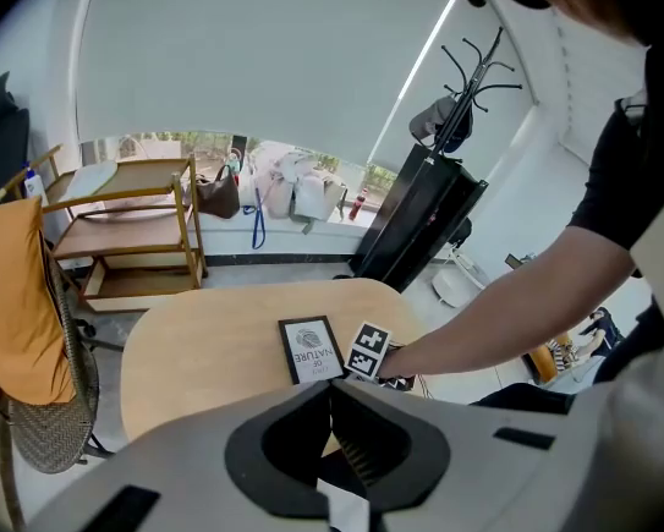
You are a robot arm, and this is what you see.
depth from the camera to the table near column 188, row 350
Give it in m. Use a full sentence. The camera is separated from the table near column 188, row 350 by 0.337 m.
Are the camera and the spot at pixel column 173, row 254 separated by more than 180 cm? nope
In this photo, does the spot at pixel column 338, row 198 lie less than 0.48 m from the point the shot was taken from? nope
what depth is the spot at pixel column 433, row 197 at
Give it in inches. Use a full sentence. The range from the camera to the spot at pixel column 433, row 197 is 37.3 in.
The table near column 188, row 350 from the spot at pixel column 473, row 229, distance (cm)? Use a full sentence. The segment joining the table near column 188, row 350 and the spot at pixel column 473, row 229 has a length of 301.2 cm.
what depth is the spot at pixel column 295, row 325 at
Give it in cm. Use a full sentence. Relative to the camera, the spot at pixel column 295, row 325 sits at a depth of 49.8 cm.
